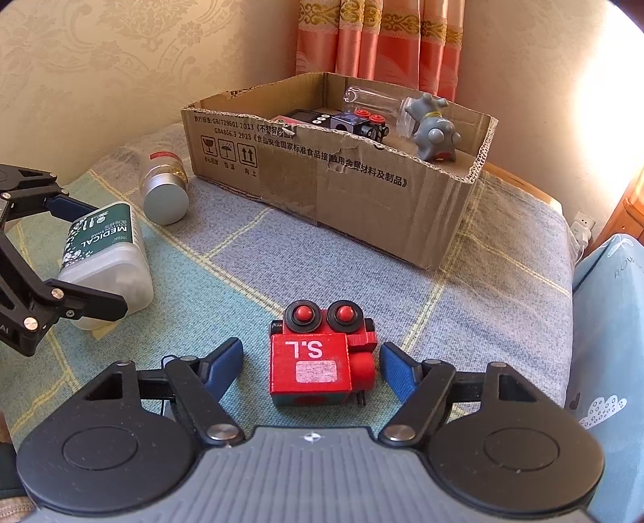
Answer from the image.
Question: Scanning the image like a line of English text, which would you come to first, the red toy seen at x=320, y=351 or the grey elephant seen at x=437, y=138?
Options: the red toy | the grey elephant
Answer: the red toy

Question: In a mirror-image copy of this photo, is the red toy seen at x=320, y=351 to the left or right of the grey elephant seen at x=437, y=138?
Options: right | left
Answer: right

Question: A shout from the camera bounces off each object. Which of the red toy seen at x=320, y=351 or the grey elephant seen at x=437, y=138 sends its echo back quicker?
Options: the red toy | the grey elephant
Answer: the red toy

